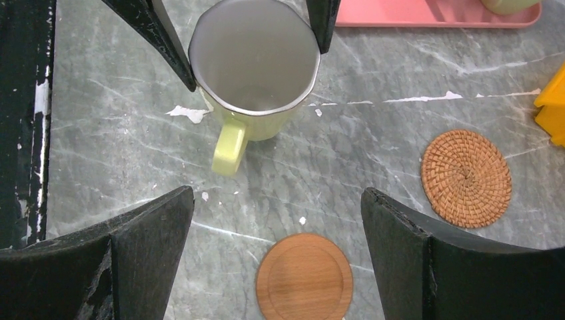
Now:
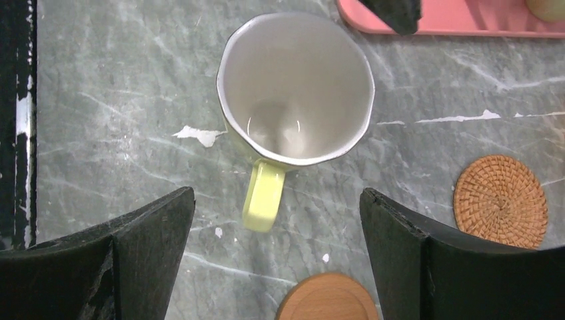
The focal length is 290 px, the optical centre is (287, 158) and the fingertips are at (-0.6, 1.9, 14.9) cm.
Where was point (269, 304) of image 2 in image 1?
[250, 261]
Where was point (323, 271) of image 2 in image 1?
[300, 232]
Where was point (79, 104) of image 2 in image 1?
[88, 88]
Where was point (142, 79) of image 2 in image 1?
[141, 68]
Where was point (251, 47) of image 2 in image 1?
[222, 29]
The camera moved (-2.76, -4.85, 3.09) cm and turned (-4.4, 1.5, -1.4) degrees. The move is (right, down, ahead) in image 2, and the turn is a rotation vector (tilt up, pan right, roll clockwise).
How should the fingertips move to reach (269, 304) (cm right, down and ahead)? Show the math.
In image 1: (250, 261)
Lens distortion: small
Corrected for the turn = (250, 261) rotated by (4.4, -1.5, 1.4) degrees = (241, 236)
Disparity in y = 236 - 304 = -68 px
Pixels from centre = 236 - 158 = 78 px
Depth = (focal length * move down - pixels from centre * move ahead) / disparity = (290 * (-4.85) - 78 * 3.09) / (-68) = (-1406.5 - 241.02) / (-68) = -1647.52 / (-68) = 24.2 cm
Right of the camera = (x - centre x) * depth / focal length = (269 - 287) * 24.2 / 290 = -1.5 cm
Down from the camera = (y - centre y) * depth / focal length = (304 - 158) * 24.2 / 290 = 12.2 cm
Offset = (right, down, depth) - fingertips = (-1.5, 12.2, 24.2) - (-0.6, 1.9, 14.9) = (-0.9, 10.3, 9.3) cm
Between the fingers? no
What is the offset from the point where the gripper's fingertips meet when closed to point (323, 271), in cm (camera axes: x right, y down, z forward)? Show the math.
In image 1: (300, 232)
Lens distortion: small
Corrected for the turn = (300, 232) rotated by (4.4, -1.5, 1.4) degrees = (291, 209)
Disparity in y = 209 - 271 = -62 px
Pixels from centre = 209 - 158 = 51 px
Depth = (focal length * move down - pixels from centre * move ahead) / disparity = (290 * (-4.85) - 51 * 3.09) / (-62) = (-1406.5 - 157.59) / (-62) = -1564.09 / (-62) = 25.2 cm
Right of the camera = (x - centre x) * depth / focal length = (323 - 287) * 25.2 / 290 = 3.1 cm
Down from the camera = (y - centre y) * depth / focal length = (271 - 158) * 25.2 / 290 = 9.8 cm
Offset = (right, down, depth) - fingertips = (3.1, 9.8, 25.2) - (-0.6, 1.9, 14.9) = (3.7, 7.9, 10.3) cm
Between the fingers? no
